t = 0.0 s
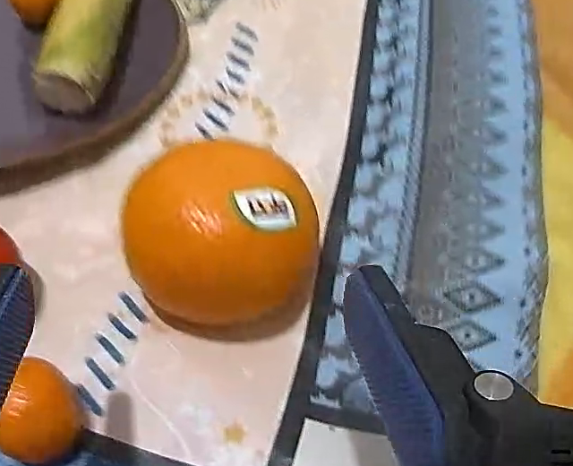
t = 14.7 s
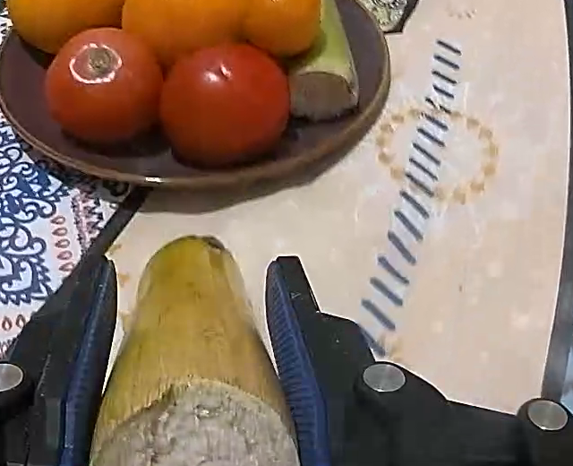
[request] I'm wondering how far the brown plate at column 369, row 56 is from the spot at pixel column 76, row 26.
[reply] 14.0 cm.
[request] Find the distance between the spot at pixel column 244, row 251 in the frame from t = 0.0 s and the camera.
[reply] 16.7 cm.
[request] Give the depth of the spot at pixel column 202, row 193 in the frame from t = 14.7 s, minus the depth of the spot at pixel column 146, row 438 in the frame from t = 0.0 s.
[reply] 4.7 cm.
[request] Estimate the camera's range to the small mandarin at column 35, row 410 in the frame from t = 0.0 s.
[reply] 14.4 cm.
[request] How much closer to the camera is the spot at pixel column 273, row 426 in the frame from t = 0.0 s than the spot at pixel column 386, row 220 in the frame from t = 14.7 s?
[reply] 3.3 cm.
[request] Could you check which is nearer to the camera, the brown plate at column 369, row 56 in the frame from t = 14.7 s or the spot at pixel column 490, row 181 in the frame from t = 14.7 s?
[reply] The spot at pixel column 490, row 181 in the frame from t = 14.7 s.
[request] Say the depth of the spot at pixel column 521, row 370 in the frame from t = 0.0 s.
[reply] 18.4 cm.
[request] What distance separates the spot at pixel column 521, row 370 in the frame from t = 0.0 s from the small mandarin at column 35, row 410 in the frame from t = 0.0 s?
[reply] 16.0 cm.
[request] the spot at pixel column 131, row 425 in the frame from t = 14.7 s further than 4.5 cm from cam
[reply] Yes.
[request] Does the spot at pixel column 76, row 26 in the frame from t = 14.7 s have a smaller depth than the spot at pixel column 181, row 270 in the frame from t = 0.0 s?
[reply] No.
